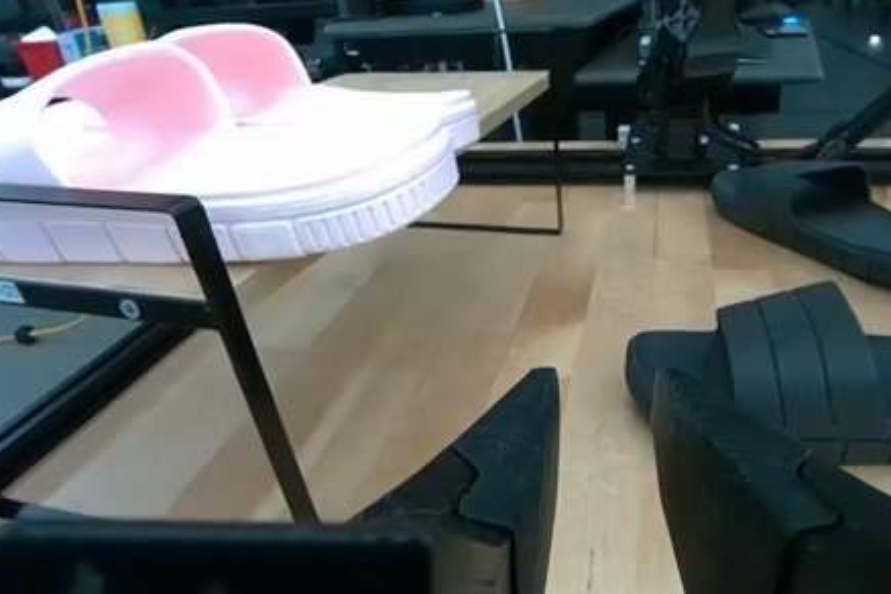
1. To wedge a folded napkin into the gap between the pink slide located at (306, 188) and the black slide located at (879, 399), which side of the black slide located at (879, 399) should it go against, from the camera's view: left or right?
left
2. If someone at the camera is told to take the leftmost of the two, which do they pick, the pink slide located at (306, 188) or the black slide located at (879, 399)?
the pink slide
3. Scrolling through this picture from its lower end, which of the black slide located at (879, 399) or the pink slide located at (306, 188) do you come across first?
the black slide
